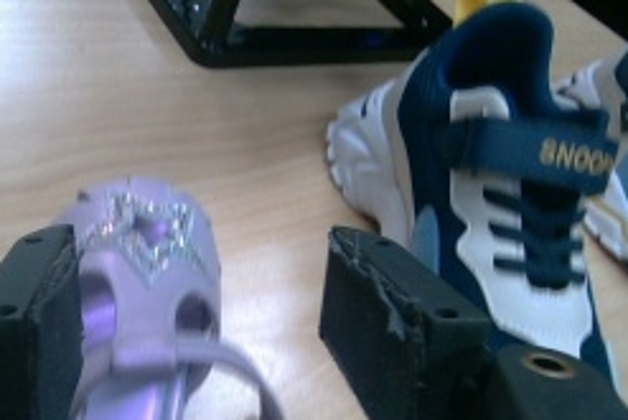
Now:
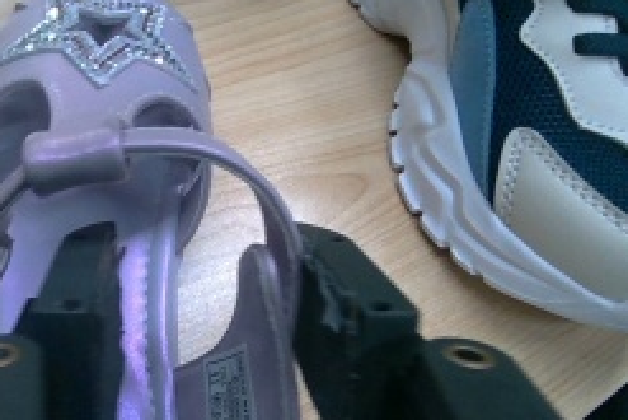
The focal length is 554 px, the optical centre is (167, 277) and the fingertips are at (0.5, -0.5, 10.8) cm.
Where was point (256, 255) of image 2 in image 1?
out of view
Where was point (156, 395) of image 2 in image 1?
out of view
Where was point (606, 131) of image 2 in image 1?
[518, 328]
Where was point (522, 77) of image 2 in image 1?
[457, 281]
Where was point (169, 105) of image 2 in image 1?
[195, 297]
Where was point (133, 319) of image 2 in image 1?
out of view
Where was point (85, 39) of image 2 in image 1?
[139, 241]
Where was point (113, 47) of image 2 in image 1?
[158, 248]
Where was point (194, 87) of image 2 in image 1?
[212, 280]
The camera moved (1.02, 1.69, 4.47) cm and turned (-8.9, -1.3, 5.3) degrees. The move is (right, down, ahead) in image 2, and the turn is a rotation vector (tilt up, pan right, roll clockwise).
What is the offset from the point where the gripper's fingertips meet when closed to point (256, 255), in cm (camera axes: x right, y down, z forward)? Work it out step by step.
In image 1: out of view, so can't triangulate
Depth ≈ 10.1 cm
Right of the camera = (x - centre x) · depth / focal length = (256 - 167) · 10.1 / 554 = 1.6 cm
Down from the camera = (y - centre y) · depth / focal length = (255 - 277) · 10.1 / 554 = -0.4 cm
Offset = (right, down, depth) - fingertips = (1.6, -0.4, 10.1) - (0.5, -0.5, 10.8) = (1.1, 0.1, -0.7) cm
Between the fingers? yes
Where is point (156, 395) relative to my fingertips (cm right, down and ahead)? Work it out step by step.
In image 1: out of view, so can't triangulate
Depth ≈ 10.5 cm
Right of the camera = (x - centre x) · depth / focal length = (156 - 167) · 10.5 / 554 = -0.2 cm
Down from the camera = (y - centre y) · depth / focal length = (395 - 277) · 10.5 / 554 = 2.2 cm
Offset = (right, down, depth) - fingertips = (-0.2, 2.2, 10.5) - (0.5, -0.5, 10.8) = (-0.7, 2.7, -0.3) cm
Between the fingers? no
